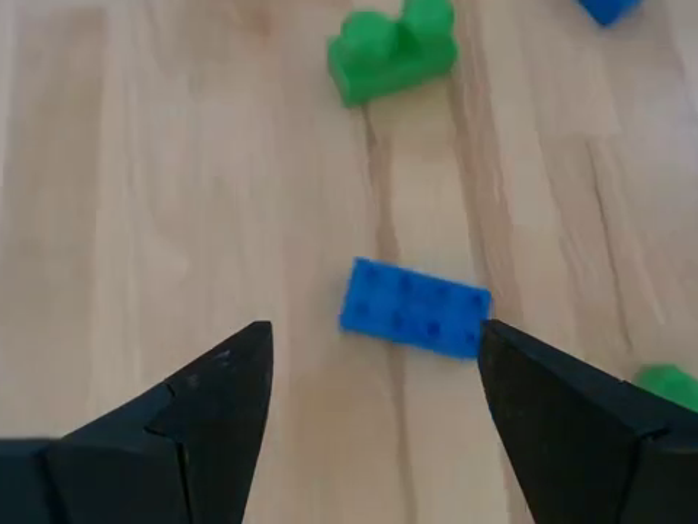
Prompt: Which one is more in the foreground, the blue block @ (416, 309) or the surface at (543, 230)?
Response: Going with the blue block @ (416, 309).

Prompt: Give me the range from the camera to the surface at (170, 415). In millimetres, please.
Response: The camera is 63 millimetres from the surface at (170, 415).

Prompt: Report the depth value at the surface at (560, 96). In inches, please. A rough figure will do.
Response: About 11 inches from the camera.

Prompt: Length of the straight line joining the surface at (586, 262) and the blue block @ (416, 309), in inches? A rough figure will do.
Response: They're about 4 inches apart.

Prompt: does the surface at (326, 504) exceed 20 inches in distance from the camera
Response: No.

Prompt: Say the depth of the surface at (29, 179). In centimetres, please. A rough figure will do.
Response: Roughly 23 centimetres.

